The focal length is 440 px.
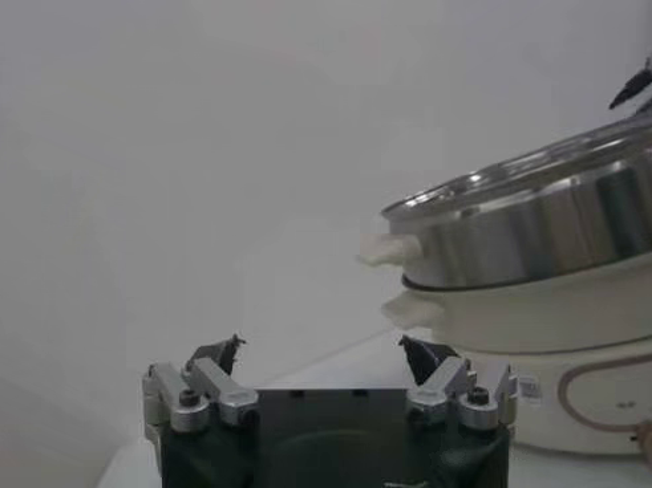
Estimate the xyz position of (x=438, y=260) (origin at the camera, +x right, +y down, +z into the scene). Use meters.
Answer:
(0.084, 0.013, 0.335)

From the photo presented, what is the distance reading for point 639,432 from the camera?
28.1 cm

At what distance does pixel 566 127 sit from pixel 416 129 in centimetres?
29.9

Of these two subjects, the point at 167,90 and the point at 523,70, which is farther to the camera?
the point at 523,70

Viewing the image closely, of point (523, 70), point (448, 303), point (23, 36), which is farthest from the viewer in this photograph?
point (523, 70)

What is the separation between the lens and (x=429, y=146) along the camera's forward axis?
2.505 feet

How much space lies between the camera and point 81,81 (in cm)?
59.7

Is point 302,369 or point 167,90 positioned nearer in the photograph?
point 167,90

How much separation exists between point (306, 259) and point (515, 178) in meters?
0.462

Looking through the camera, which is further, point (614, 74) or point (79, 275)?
point (614, 74)

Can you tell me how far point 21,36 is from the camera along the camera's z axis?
0.570 m

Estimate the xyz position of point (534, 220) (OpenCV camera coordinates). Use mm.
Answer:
(130, -15, 281)

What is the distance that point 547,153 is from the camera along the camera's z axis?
1.602ft

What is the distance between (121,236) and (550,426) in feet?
1.893

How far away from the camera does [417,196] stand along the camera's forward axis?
1.646ft

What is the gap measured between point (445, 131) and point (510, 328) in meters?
0.531

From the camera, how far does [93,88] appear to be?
23.70 inches

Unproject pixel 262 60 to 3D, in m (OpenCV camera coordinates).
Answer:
(-0.099, -0.284, 0.669)

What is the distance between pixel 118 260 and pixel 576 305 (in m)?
0.583

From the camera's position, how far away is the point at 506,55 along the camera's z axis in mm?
790

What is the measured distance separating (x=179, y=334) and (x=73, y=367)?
0.528 feet

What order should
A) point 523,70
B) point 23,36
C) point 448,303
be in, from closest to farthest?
1. point 448,303
2. point 23,36
3. point 523,70

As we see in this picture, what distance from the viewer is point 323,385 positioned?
640mm
